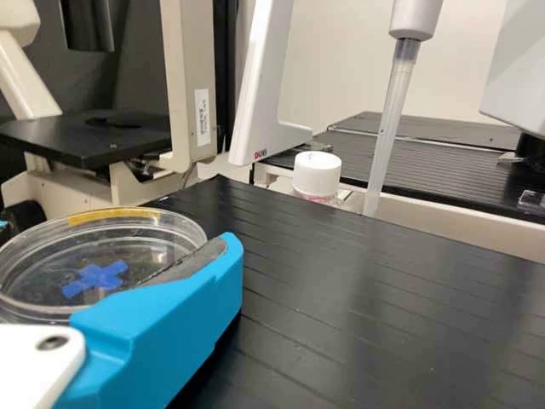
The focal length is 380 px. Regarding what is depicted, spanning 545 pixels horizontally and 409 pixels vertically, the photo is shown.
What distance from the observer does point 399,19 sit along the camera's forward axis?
28.1 cm

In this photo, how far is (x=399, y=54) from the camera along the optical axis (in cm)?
29.5
